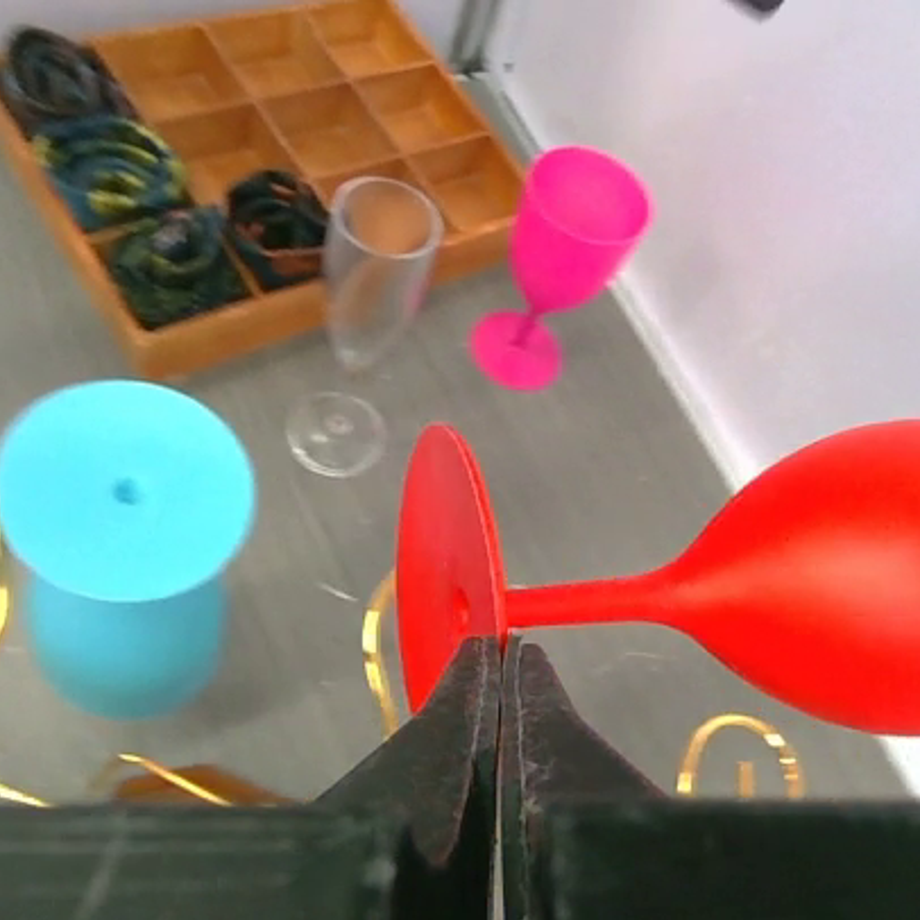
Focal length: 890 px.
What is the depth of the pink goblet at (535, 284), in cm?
65.6
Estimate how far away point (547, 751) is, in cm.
9.5
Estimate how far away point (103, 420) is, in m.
0.281
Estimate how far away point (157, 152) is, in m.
0.617
